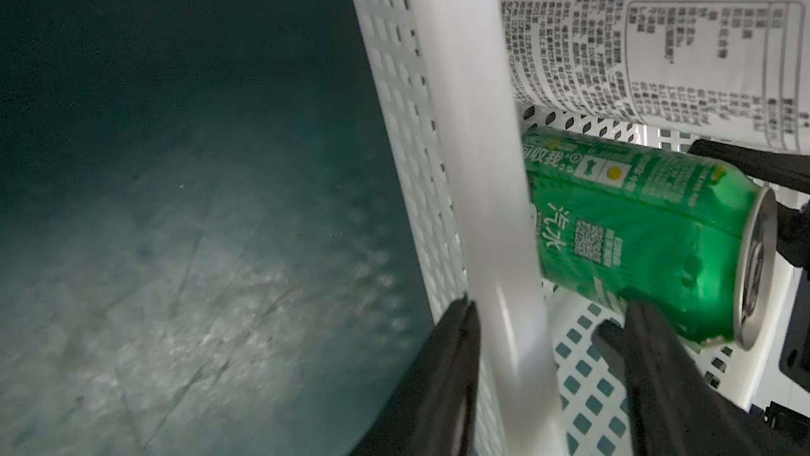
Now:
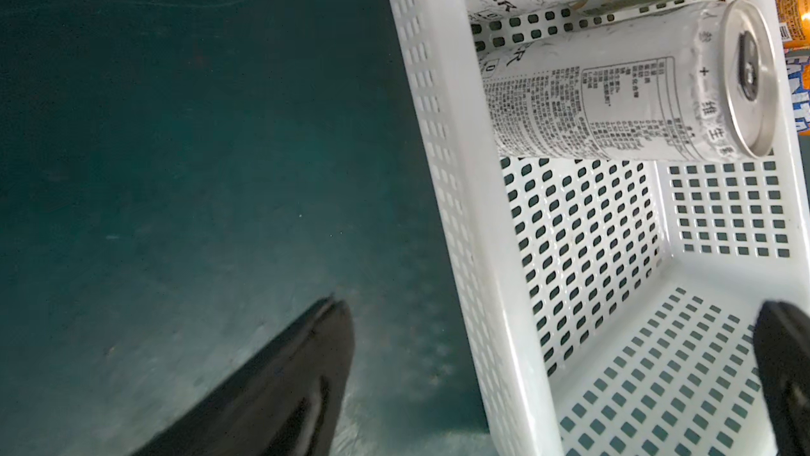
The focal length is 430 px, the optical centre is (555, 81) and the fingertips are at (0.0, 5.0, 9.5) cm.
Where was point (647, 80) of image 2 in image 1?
[748, 34]
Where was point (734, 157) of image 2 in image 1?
out of view
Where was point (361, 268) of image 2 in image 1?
[287, 245]
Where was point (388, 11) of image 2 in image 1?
out of view
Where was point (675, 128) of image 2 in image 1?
[778, 112]
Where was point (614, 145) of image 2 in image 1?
[662, 114]
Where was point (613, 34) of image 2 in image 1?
out of view
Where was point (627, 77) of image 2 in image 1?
[710, 25]
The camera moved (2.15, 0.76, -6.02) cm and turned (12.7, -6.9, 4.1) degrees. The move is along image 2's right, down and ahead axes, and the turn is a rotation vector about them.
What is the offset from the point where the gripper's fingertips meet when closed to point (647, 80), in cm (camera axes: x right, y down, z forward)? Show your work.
Same point in image 1: (748, 34)
Lens distortion: small
With the camera's turn undone = (748, 34) rotated by (-12.7, 6.9, -4.1) degrees = (813, 113)
Shift in x = 813 - 647 = 166 px
Pixels from centre = 813 - 555 = 258 px
Depth = (focal length · move right - pixels from centre · move ahead) / shift = (430 · 2.15 - 258 · (-6.02)) / 166 = (924.5 - (-1553.16)) / 166 = 2477.66 / 166 = 14.9 cm
Right of the camera = (x - centre x) · depth / focal length = (647 - 555) · 14.9 / 430 = 3.2 cm
Down from the camera = (y - centre y) · depth / focal length = (80 - 81) · 14.9 / 430 = 0.0 cm
Offset = (right, down, depth) - fingertips = (3.2, 0.0, 14.9) - (0.0, 5.0, 9.5) = (3.2, -5.0, 5.4) cm
Would the fingertips close on that exact spot? no
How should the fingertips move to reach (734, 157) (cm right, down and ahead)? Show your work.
Same point in image 1: out of view, so can't triangulate
Depth ≈ 14.7 cm
Right of the camera ≈ 6.1 cm
Down from the camera ≈ 2.4 cm
Offset = (right, down, depth) - fingertips = (6.1, 2.4, 14.7) - (0.0, 5.0, 9.5) = (6.1, -2.6, 5.2) cm
Would the fingertips close on that exact spot? no
